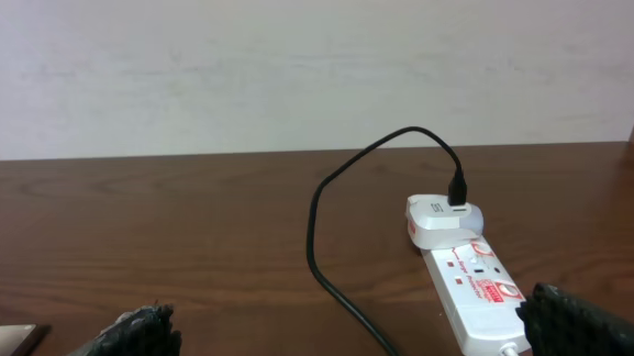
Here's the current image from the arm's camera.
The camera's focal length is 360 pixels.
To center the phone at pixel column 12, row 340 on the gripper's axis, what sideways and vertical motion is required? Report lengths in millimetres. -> 254 millimeters left, 148 millimeters down
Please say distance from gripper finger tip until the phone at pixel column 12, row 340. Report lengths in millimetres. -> 323 millimeters
